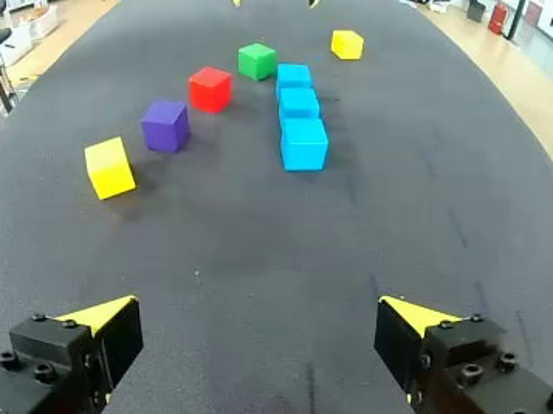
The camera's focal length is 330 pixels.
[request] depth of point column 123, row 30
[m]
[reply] 0.432 m.
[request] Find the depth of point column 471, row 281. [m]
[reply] 0.202 m.
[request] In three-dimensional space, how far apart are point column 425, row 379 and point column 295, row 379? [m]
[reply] 0.107 m.
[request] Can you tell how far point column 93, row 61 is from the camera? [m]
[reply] 0.364 m.
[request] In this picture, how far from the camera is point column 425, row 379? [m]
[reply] 0.069 m.
